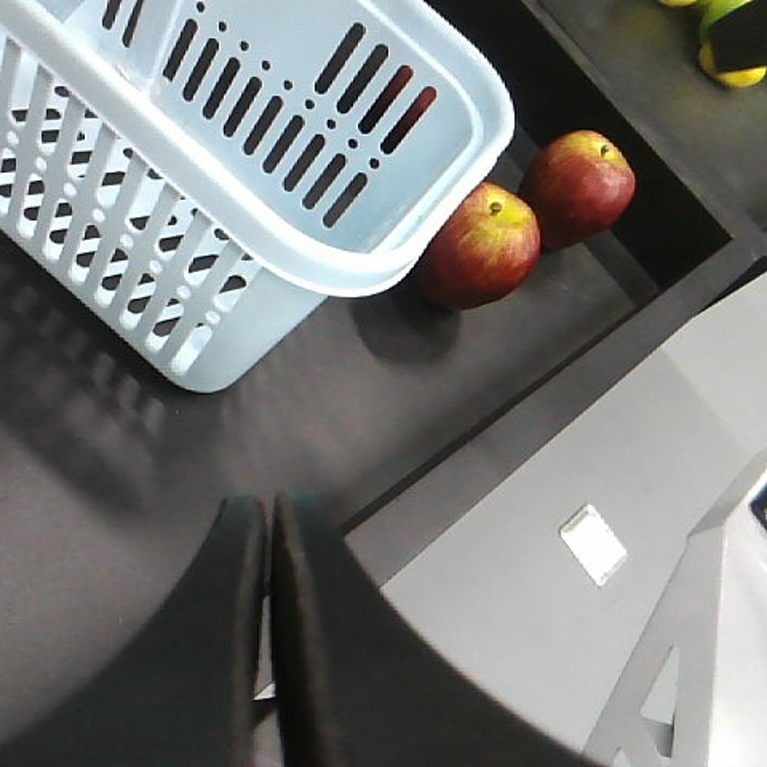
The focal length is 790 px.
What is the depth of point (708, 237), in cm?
60.4
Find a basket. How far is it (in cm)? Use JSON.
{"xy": [216, 166], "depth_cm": 26.7}
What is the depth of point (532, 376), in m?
0.517
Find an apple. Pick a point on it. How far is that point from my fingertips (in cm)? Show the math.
Where the fingertips would meet: at (273, 548), depth ≈ 12.0 cm
Apple: at (486, 248), depth ≈ 46.0 cm
Ahead = object depth − fingertip depth = 46.0 − 12.0 = 34.0 cm
Right of the fingertips ≈ 12.5 cm
Down from the fingertips ≈ -9.0 cm
Total distance = √(ahead² + right² + down²) = √(34.0² + 12.5² + (-9.0)²) = 37.3 cm
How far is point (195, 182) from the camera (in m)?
0.269
